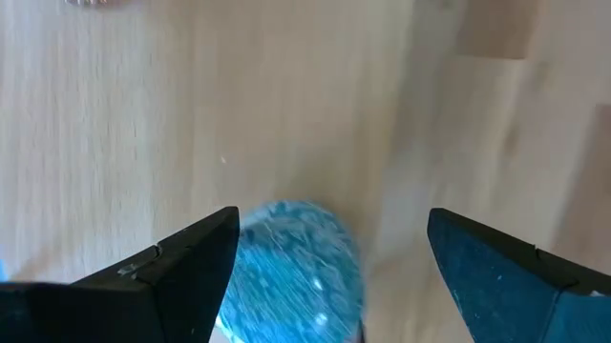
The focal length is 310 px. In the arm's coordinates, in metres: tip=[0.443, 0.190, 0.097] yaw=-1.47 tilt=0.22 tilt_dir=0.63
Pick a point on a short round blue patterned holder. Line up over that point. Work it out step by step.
Short round blue patterned holder: pixel (293, 295)
Where the gripper would land: (339, 188)
Gap right in the image: about -0.015 m
Gap up in the image: about -0.026 m
Image right, in the arm's axes = (cos(yaw), sin(yaw)) = (cos(-1.47), sin(-1.47)) = (0.101, -0.995)
Image up, in the arm's axes = (-sin(yaw), cos(yaw)) = (0.995, 0.101)
Move = gap right * image right + gap up * image up = -0.015 * (0.101, -0.995) + (-0.026) * (0.995, 0.101) = (-0.027, 0.012) m
New position = tip + move = (0.443, 0.190) + (-0.027, 0.012) = (0.416, 0.202) m
Distance to move = sqrt((-0.027)^2 + 0.012^2) = 0.030 m
Lined up to begin with (within 0.02 m)? 0.030 >= 0.02, so no
